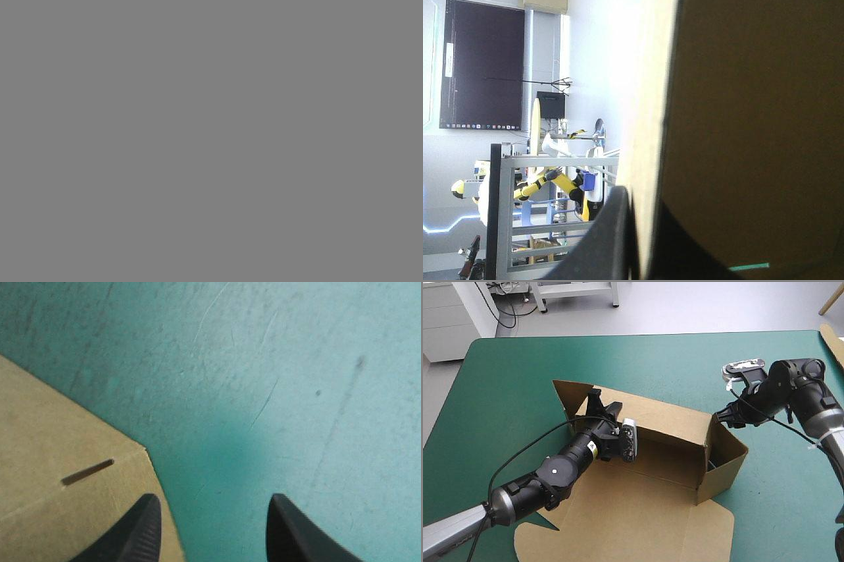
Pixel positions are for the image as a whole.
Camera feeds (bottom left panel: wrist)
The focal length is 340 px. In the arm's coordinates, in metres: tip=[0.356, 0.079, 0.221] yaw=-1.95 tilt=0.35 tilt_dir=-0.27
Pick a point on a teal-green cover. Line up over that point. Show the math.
Teal-green cover: pixel (299, 382)
Going straight down, the gripper lands at: (216, 467)
Error right in the image ≈ 0.061 m
Error up in the image ≈ 0.066 m
Image right, in the arm's axes = (cos(yaw), sin(yaw)) = (cos(-1.95), sin(-1.95)) = (-0.370, -0.929)
Image up, in the arm's axes = (-sin(yaw), cos(yaw)) = (0.929, -0.370)
Move = error right × image right + error up × image up = 0.061 × (-0.370, -0.929) + 0.066 × (0.929, -0.370) = (0.039, -0.081) m
Target = tip + move = (0.356, 0.079) + (0.039, -0.081) = (0.395, -0.002) m
Distance to move = √(0.039² + (-0.081)²) = 0.090 m
Lined up before the move (within 0.02 m)? 0.090 ≥ 0.02, so no
